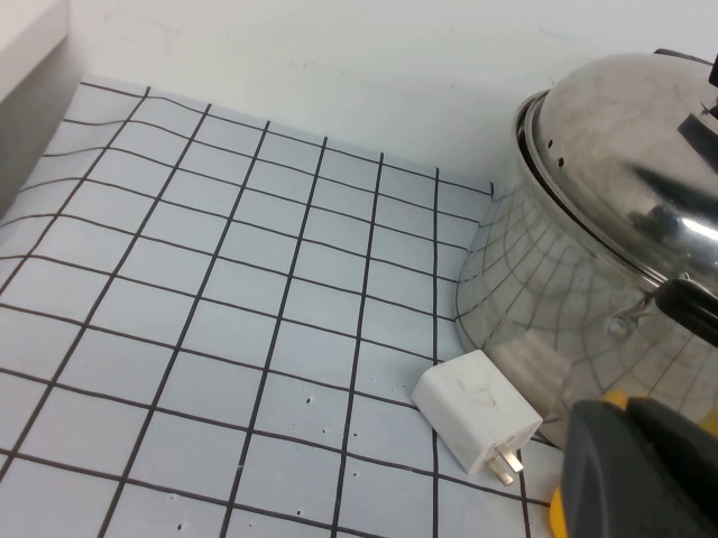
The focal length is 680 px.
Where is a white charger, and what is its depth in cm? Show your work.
Position in the image: (477, 408)
Edges: (447, 446), (514, 387)
Size in pixels = √((514 − 447)² + (446 − 387)²) = 89 px
Real size ≈ 5.6 cm
Depth = focal length × real size ÷ size in pixels = 680 × 5.6 ÷ 89 = 42.8 cm
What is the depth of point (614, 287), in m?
0.356
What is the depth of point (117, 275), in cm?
45.3
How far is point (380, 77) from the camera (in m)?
0.590
